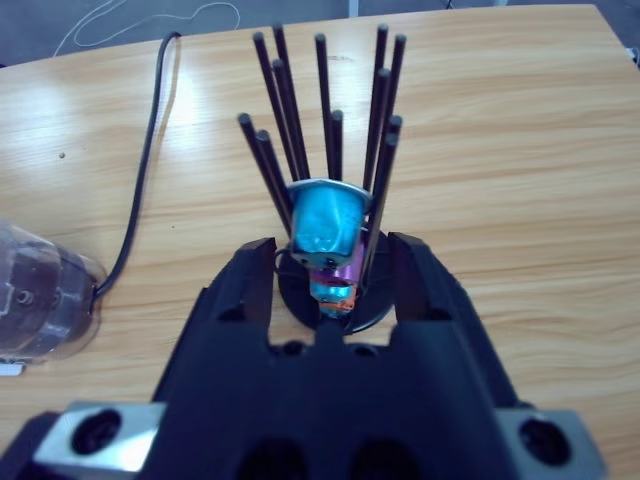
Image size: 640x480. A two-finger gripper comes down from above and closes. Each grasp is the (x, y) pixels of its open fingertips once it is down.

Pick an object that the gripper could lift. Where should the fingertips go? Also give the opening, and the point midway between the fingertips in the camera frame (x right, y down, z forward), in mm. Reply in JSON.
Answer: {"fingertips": [[245, 219], [300, 163]], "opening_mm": 30, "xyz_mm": [-20, -24, 110]}

